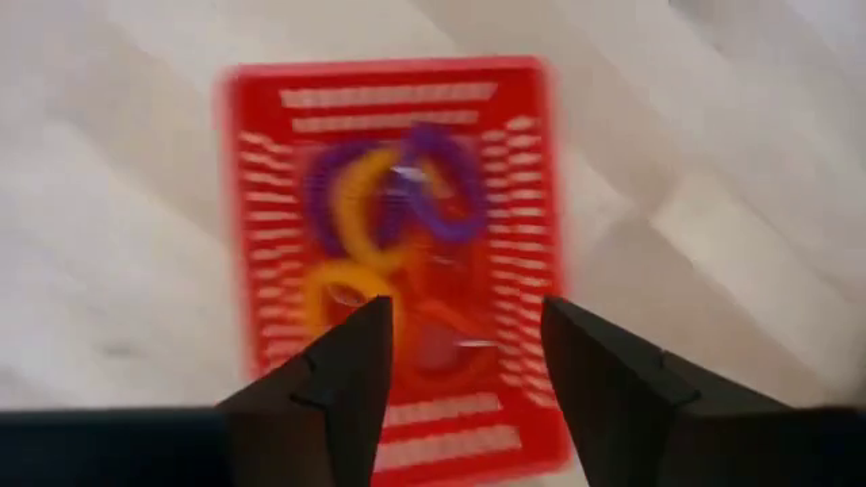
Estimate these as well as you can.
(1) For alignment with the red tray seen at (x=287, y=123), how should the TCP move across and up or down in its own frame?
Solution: Shift 0.074 metres to the left and 0.036 metres up.
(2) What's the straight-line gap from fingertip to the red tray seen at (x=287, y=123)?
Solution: Something like 0.131 metres.
